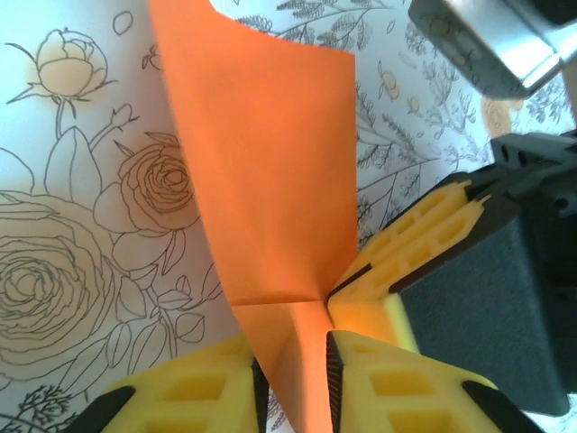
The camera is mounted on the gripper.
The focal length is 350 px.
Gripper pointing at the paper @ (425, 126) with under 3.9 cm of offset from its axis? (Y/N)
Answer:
N.
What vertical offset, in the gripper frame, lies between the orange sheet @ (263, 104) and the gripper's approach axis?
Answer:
Up 5.4 cm.
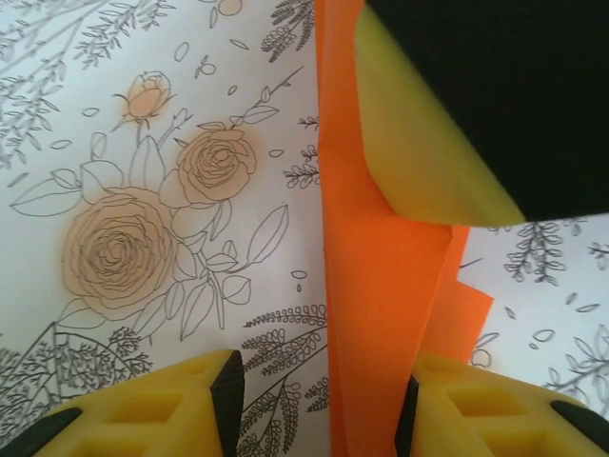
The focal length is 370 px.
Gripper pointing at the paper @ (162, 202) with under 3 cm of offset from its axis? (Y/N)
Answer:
N.
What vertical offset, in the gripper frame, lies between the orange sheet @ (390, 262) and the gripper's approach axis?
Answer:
Up 3.2 cm.
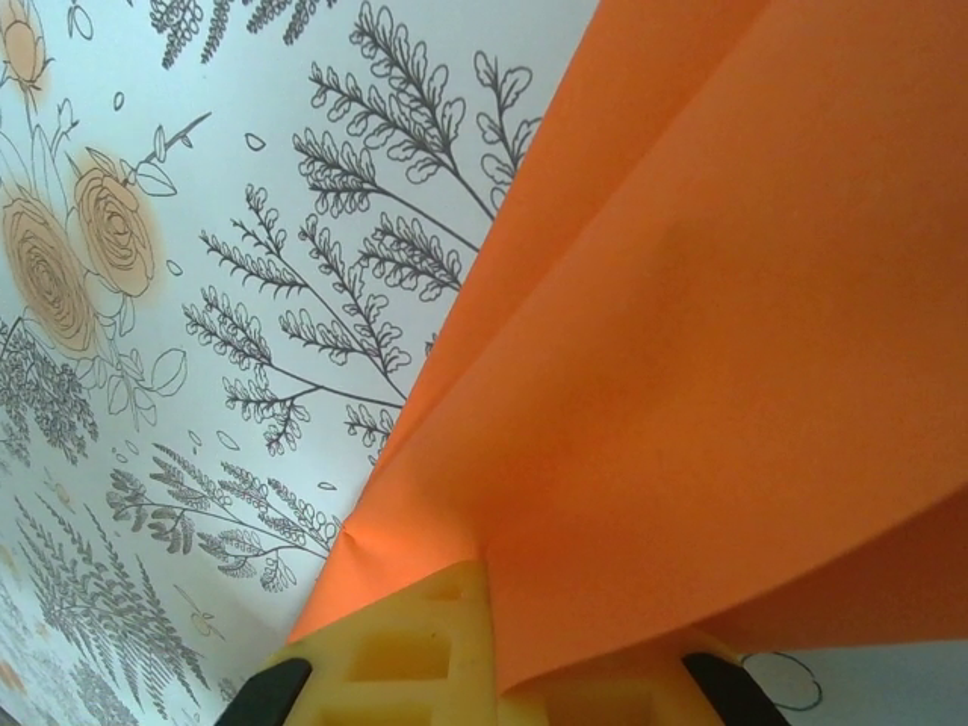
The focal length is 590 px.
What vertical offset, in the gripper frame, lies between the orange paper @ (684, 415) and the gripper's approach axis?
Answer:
Up 4.1 cm.
